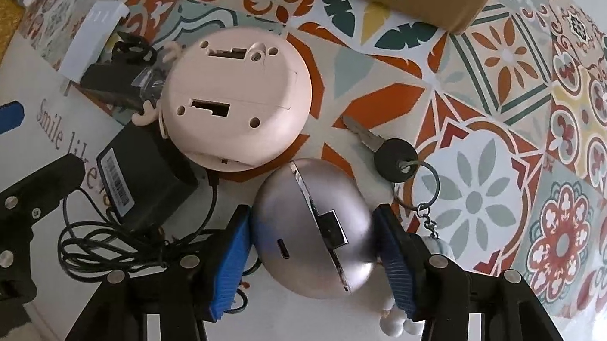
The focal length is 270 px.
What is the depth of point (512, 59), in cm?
13.5
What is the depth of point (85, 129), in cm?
14.9
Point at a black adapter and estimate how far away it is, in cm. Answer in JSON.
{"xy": [148, 177], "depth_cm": 10.6}
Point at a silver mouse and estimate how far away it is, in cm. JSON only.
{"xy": [313, 231], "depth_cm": 9.6}
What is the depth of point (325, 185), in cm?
10.2
